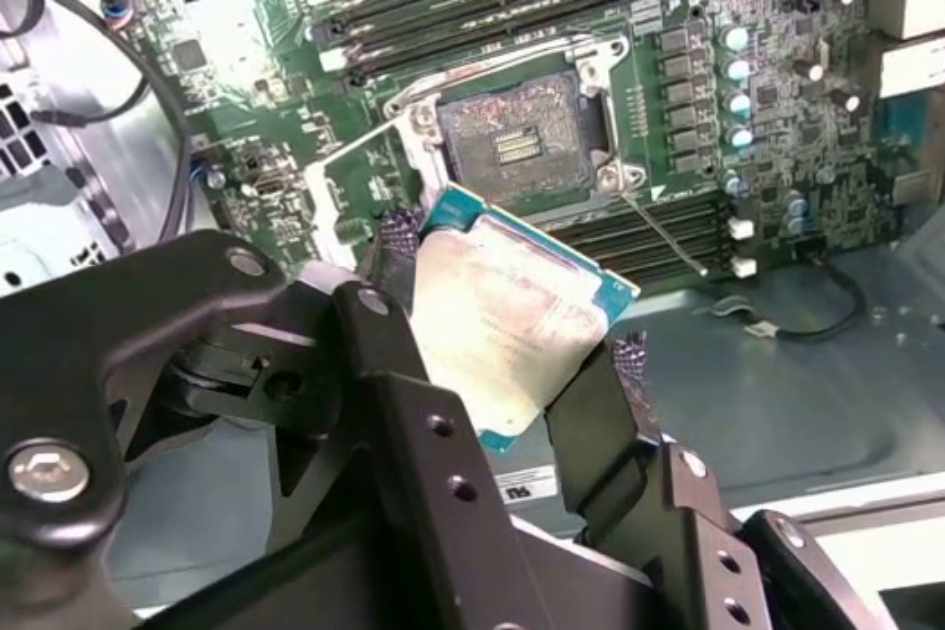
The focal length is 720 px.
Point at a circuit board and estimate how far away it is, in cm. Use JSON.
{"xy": [603, 83], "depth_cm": 29.0}
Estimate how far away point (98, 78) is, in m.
0.311
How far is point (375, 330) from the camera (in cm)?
10.4
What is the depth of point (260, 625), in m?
0.061
